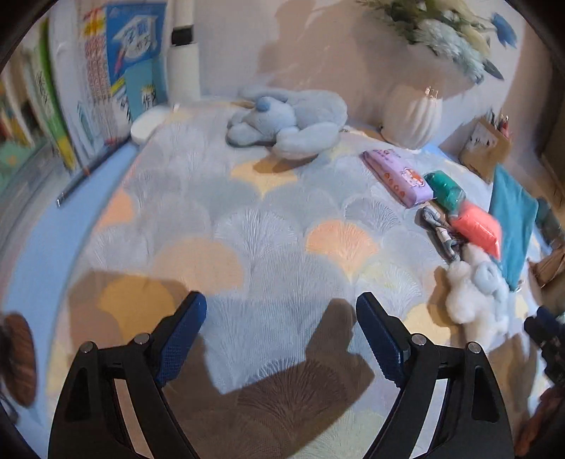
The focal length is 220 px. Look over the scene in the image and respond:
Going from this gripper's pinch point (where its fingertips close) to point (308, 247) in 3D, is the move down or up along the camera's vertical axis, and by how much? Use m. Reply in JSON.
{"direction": "up", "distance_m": 0.027}

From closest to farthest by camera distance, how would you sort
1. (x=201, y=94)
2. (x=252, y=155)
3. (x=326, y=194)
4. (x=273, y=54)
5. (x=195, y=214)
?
(x=195, y=214) < (x=326, y=194) < (x=252, y=155) < (x=273, y=54) < (x=201, y=94)

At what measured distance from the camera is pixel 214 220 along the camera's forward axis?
148 millimetres

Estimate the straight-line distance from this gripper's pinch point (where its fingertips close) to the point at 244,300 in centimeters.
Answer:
2.3

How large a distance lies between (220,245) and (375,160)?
0.180 meters

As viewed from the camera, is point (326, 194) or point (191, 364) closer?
point (191, 364)

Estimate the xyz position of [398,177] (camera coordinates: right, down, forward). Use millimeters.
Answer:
(117, -57, 188)

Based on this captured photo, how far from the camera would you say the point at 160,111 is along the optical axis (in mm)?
246

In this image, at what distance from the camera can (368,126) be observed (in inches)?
12.40

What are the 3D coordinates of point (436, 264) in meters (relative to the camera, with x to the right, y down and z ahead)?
(0.134, 0.024, 0.149)

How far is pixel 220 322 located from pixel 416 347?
0.313ft

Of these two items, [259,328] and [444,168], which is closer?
[259,328]

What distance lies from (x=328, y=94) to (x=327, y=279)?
19.3 centimetres

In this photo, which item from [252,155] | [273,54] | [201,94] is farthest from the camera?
[201,94]

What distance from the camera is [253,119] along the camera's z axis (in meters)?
0.194

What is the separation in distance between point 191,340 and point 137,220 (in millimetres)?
103

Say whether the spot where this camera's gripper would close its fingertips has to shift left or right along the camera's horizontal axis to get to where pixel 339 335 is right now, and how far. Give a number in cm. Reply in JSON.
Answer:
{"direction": "right", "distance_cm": 3.4}

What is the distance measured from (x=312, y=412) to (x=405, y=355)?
5.8cm

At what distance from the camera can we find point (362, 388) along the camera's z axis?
9.2 centimetres

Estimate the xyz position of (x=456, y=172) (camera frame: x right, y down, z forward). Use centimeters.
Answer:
(28.8, -10.3, 25.7)

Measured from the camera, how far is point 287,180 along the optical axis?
18.4cm

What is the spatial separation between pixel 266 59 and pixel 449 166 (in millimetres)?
343

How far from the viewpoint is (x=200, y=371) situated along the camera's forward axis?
0.295 feet

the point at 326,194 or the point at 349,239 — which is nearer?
the point at 349,239

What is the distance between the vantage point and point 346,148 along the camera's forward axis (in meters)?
0.234

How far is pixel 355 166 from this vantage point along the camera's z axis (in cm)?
21.2

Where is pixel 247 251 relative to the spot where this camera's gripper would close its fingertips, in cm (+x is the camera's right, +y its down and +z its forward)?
(-2.0, -2.4, 0.7)
